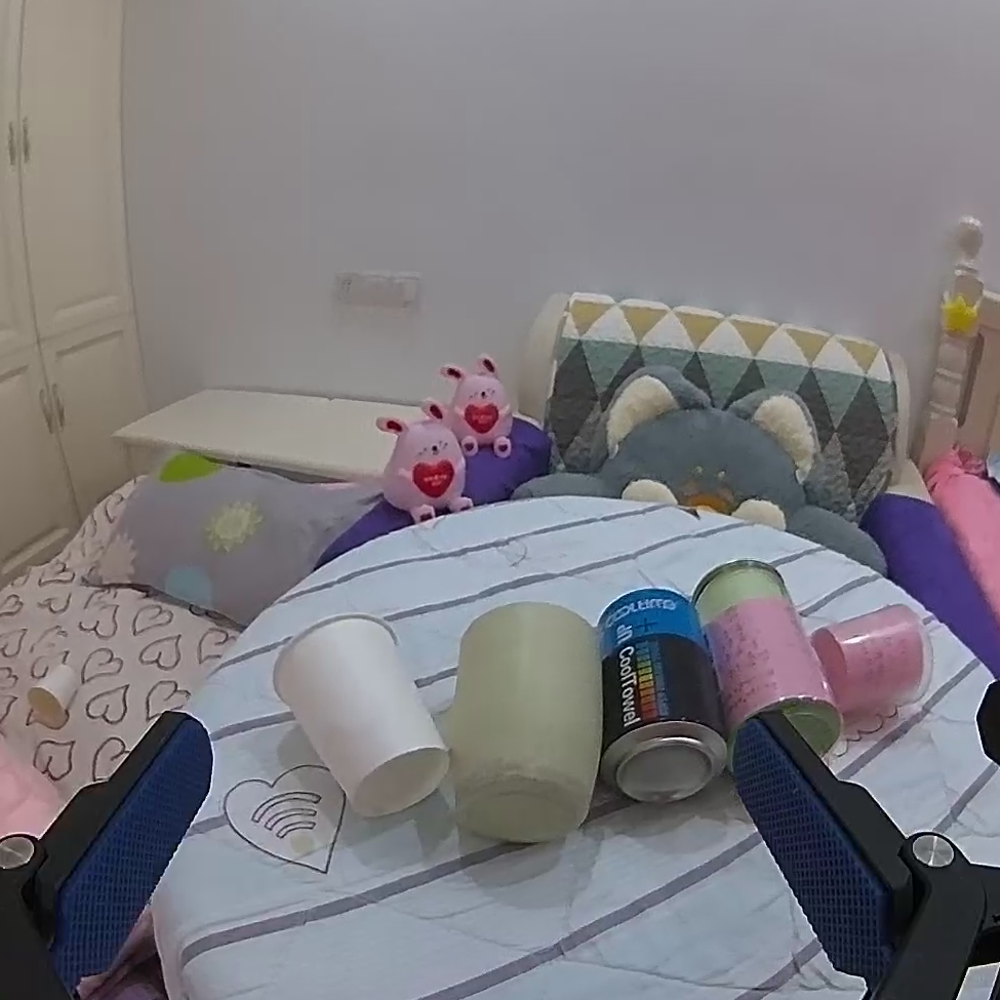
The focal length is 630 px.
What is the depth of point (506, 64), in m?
1.053
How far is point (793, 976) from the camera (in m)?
0.198
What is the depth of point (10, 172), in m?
1.194
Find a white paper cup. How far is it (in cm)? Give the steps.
Location: (342, 676)
Opposite edges: (316, 624), (408, 808)
Size in the image = sqrt((408 - 316)**2 + (808 - 624)**2) = 206 px
True size ~ 10.3 cm
Depth = focal length * true size / size in the image = 630 * 10.3 / 206 = 31.5 cm
